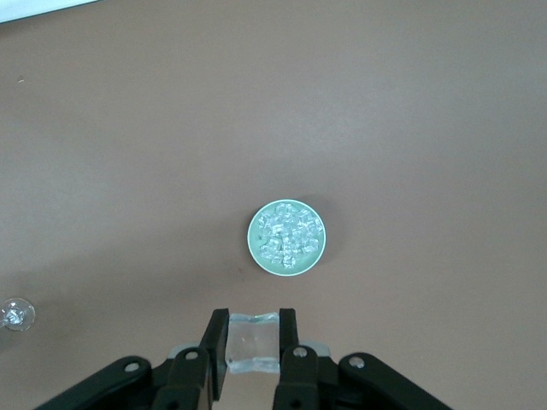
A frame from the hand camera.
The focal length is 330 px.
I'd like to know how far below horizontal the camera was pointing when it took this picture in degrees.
approx. 83°
